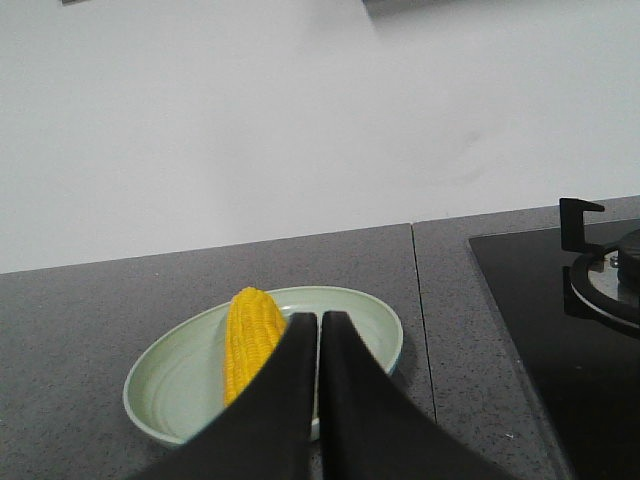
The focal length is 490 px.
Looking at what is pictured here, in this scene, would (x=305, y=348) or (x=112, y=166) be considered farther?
(x=112, y=166)

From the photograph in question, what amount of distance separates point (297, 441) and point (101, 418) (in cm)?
34.5

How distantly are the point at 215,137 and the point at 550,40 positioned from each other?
415 mm

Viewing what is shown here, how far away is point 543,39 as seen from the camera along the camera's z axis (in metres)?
0.556

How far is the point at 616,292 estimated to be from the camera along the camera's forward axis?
38.9 cm

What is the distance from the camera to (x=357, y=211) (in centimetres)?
64.4

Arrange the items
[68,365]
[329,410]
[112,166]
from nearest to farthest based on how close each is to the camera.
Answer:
[329,410] < [68,365] < [112,166]

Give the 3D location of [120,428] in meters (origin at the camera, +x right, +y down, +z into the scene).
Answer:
(-0.137, 0.140, 0.337)

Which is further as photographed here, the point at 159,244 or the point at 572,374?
the point at 159,244

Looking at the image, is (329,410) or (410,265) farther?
(410,265)

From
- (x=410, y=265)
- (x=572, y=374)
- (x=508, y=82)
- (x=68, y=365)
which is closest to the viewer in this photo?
(x=572, y=374)

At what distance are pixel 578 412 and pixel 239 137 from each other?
19.44 inches

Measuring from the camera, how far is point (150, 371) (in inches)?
13.99

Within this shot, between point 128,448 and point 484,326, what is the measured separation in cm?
26.1

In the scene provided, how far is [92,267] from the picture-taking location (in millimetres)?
717

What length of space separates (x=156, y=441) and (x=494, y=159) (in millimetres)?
479

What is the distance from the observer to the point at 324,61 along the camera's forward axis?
1.970ft

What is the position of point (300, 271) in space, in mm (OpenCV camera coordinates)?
(-24, 55, 558)

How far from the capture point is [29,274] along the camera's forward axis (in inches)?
29.08

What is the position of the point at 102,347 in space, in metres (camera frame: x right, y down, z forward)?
(-0.203, 0.115, 0.458)

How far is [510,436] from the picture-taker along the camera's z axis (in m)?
0.268

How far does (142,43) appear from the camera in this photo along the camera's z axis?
0.630m

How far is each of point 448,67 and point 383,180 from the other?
0.502 feet
